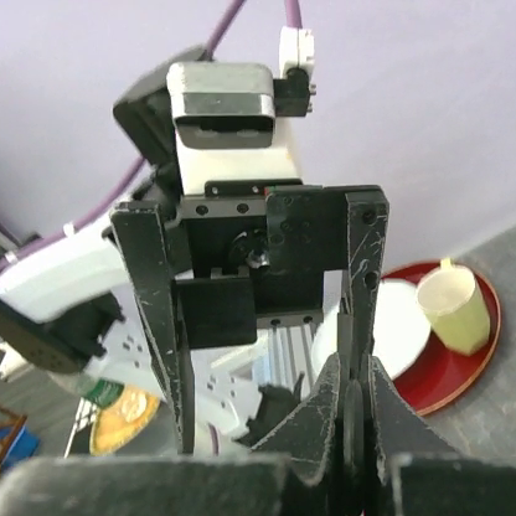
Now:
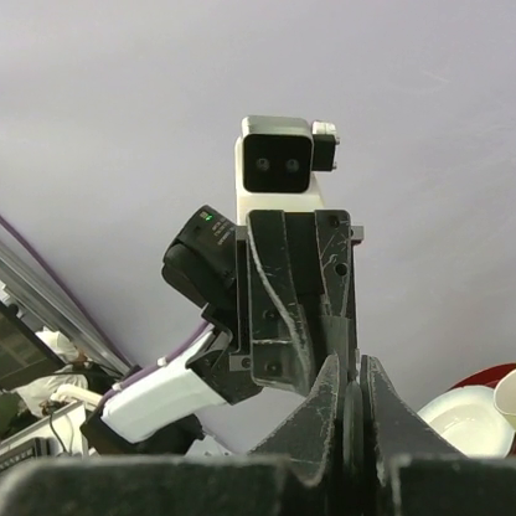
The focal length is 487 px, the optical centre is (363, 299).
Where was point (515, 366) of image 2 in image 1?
[437, 265]
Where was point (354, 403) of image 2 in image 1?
on the gripper
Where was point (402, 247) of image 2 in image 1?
[333, 133]
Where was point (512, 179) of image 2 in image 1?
[454, 69]
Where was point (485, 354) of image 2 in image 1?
[406, 249]
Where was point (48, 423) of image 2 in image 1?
out of view
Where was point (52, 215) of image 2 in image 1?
out of view
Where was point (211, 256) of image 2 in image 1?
moved
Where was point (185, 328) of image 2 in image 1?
[86, 205]
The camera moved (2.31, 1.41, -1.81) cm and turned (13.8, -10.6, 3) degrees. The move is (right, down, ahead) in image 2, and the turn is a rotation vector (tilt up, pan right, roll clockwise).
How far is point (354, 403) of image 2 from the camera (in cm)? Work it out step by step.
Same point in image 1: it moves with the camera, so can't triangulate
Depth ≈ 10.4 cm
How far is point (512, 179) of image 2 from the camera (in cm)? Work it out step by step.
Same point in image 1: (454, 69)
Lens distortion: small
Without the rotation = (454, 69) rotated by (-13.8, 10.6, -3) degrees = (531, 186)
Parallax in x = 531 - 512 = 19 px
Pixels from centre = 531 - 363 = 168 px
Depth = (focal length × move right - pixels from centre × move ahead) / parallax = (487 × 2.31 - 168 × (-1.81)) / 19 = (1124.97 - (-304.08)) / 19 = 1429.05 / 19 = 75.2 cm
